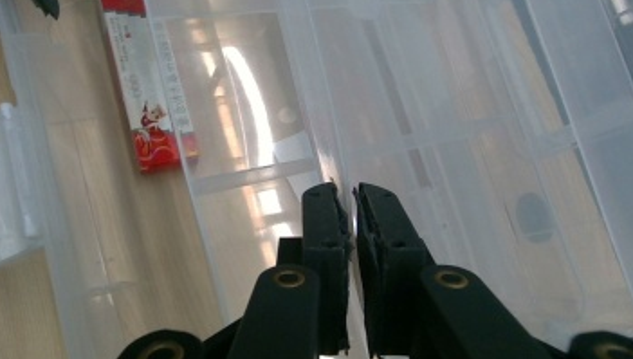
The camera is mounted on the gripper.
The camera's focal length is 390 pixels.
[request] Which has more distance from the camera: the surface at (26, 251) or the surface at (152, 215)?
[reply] Seen from the camera, of the surface at (152, 215) and the surface at (26, 251) the further one is the surface at (152, 215).
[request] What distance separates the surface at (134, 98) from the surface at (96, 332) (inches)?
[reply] The 3D distance between the surface at (134, 98) and the surface at (96, 332) comes to 6.1 inches.
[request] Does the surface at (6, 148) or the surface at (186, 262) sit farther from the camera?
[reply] Of the surface at (6, 148) and the surface at (186, 262), the more distant from the viewpoint is the surface at (186, 262).
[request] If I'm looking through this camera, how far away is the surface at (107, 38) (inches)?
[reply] The distance from the camera to the surface at (107, 38) is 11.4 inches.
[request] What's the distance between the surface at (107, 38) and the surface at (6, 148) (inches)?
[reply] The distance of the surface at (107, 38) from the surface at (6, 148) is about 5.8 inches.
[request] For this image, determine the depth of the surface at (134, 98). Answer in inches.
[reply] In this image, the depth of the surface at (134, 98) is roughly 10.5 inches.
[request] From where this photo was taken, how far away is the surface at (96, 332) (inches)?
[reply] The camera is separated from the surface at (96, 332) by 9.6 inches.
